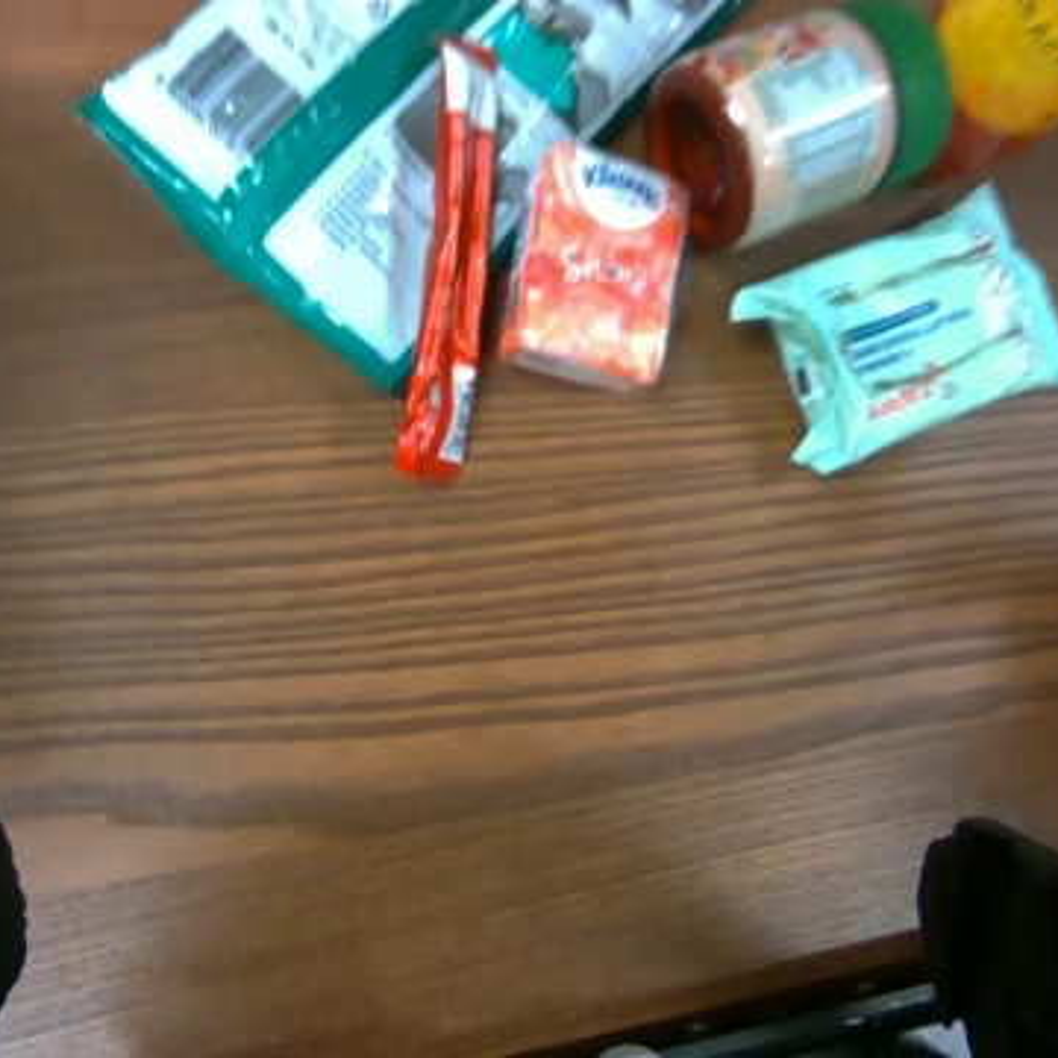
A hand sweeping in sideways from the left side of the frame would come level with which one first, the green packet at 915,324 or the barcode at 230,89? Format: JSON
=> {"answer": "the barcode"}
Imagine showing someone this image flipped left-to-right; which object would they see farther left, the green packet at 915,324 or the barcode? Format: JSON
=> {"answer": "the green packet"}
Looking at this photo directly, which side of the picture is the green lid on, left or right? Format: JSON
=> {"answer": "right"}
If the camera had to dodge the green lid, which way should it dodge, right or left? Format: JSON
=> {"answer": "left"}
